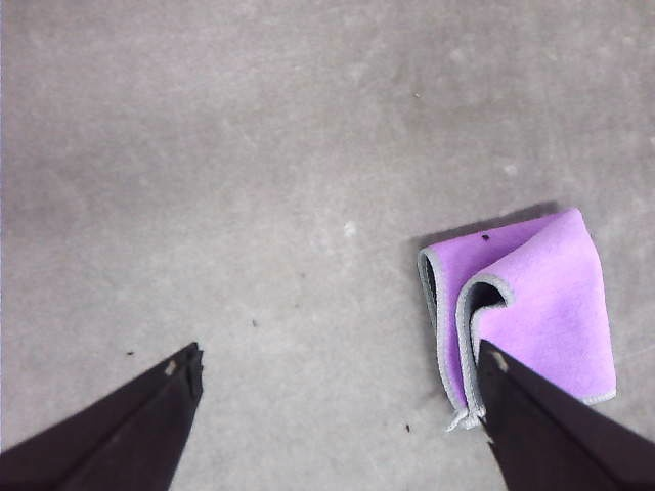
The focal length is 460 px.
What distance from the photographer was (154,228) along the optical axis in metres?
0.285

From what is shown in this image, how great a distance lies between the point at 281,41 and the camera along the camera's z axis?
1.005 ft

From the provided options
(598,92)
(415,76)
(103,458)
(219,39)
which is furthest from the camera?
(598,92)

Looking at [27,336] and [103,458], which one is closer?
[103,458]

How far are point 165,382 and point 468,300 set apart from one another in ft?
0.740

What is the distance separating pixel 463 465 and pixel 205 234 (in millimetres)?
235

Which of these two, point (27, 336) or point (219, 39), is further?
point (219, 39)

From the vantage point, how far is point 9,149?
27.0 centimetres

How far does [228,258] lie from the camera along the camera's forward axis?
0.294 meters

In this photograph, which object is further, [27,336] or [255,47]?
[255,47]

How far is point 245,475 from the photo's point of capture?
0.292m

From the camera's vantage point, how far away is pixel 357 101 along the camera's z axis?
0.316m

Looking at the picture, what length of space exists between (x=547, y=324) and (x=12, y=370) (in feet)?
1.108

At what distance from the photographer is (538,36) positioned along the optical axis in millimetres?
347

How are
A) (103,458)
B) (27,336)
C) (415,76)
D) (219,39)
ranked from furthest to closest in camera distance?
(415,76)
(219,39)
(27,336)
(103,458)

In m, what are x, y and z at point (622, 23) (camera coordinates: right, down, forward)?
(0.220, -0.174, 0.364)

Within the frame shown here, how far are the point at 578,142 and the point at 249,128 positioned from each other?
9.53 inches

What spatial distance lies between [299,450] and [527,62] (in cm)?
31.6

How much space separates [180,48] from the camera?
29.2 centimetres

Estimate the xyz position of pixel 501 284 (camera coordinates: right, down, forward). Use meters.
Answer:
(0.093, 0.023, 0.268)

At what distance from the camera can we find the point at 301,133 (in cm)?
30.7

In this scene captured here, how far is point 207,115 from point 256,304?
0.124m

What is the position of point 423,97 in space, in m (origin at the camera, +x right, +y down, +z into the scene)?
(0.058, -0.103, 0.326)
